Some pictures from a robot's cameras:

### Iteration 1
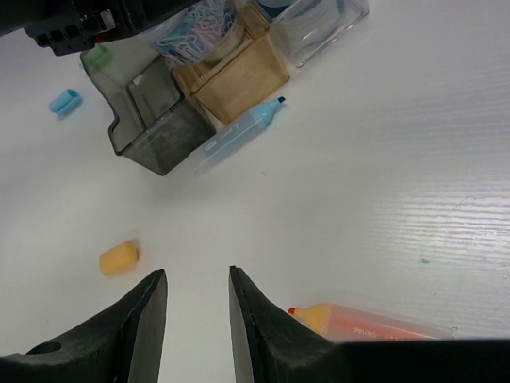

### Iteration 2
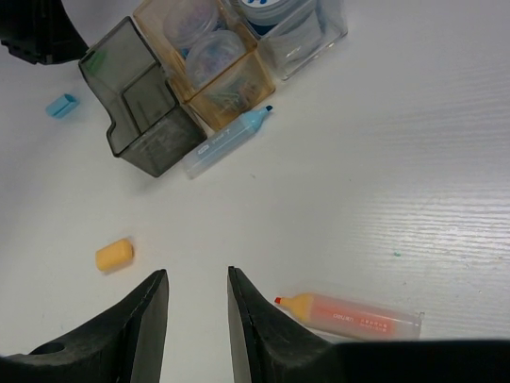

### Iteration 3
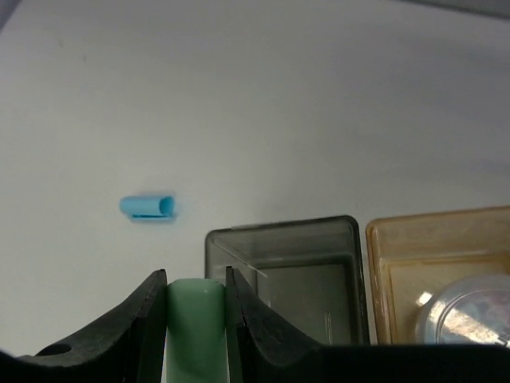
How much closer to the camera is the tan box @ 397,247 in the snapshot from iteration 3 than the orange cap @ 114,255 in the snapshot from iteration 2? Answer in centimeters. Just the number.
20.3
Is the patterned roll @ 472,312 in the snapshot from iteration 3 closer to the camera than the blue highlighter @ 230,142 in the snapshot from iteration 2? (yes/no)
yes
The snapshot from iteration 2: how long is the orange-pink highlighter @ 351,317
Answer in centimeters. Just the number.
10.2
